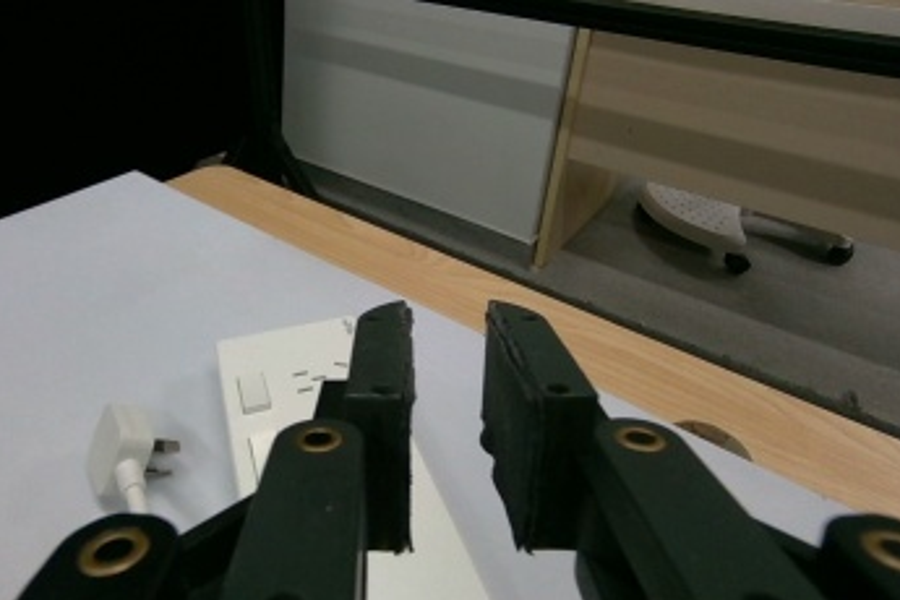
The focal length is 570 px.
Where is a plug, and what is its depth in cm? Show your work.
Position in the image: (123, 444)
Edges: (110, 494), (148, 417)
Size in pixels = √((148 − 110)² + (494 − 417)²) = 86 px
True size ≈ 3.8 cm
Distance from the camera = focal length × true size / size in pixels = 570 × 3.8 / 86 = 25.2 cm
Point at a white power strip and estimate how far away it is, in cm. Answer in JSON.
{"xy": [277, 363], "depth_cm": 31.7}
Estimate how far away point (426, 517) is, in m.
0.243
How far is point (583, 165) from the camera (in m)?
1.513
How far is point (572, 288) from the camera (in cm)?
151.4
